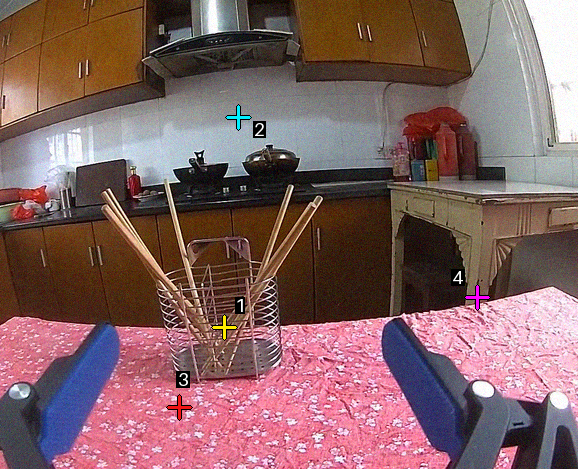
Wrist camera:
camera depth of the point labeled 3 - 30.9cm
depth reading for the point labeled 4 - 77.4cm
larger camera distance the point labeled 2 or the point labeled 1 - the point labeled 2
